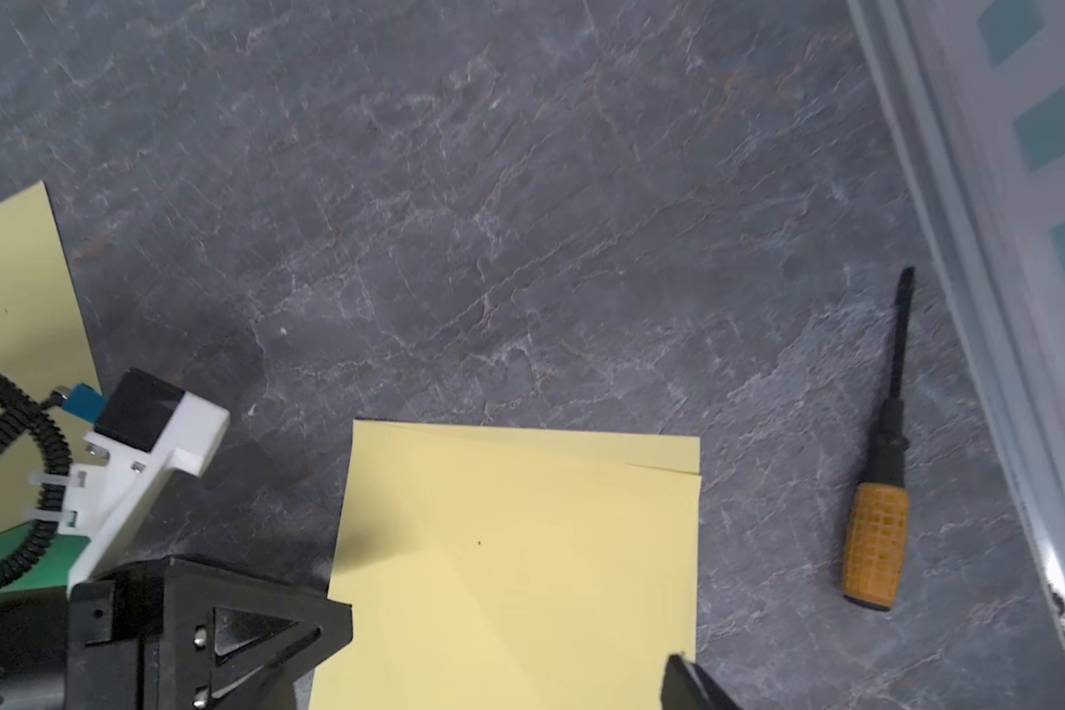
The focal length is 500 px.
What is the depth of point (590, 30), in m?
0.289
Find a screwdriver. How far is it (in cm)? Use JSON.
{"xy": [876, 543], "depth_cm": 23.6}
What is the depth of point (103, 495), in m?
0.203
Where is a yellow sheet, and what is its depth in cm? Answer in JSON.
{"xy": [515, 567], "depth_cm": 27.4}
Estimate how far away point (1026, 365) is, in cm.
27.3
